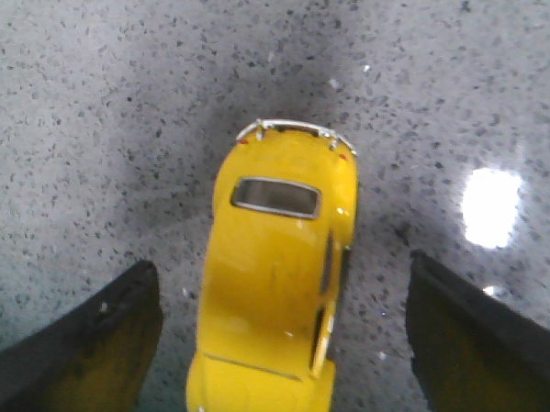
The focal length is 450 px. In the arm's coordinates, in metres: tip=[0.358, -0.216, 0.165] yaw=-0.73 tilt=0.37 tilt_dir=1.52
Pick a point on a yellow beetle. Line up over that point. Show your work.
Yellow beetle: pixel (284, 203)
Where the gripper would land: (284, 303)
Offset right in the image ~ -0.003 m
Offset up in the image ~ 0.027 m
Image right, in the arm's axes = (cos(yaw), sin(yaw)) = (cos(-0.73), sin(-0.73)) = (0.745, -0.667)
Image up, in the arm's axes = (-sin(yaw), cos(yaw)) = (0.667, 0.745)
Move = offset right * image right + offset up * image up = -0.003 * (0.745, -0.667) + 0.027 * (0.667, 0.745) = (0.016, 0.022) m
New position = tip + move = (0.358, -0.216) + (0.016, 0.022) = (0.374, -0.194) m
Distance to move = sqrt(0.016**2 + 0.022**2) = 0.027 m
Lined up before the move (within 0.02 m)? 0.027 >= 0.02, so no
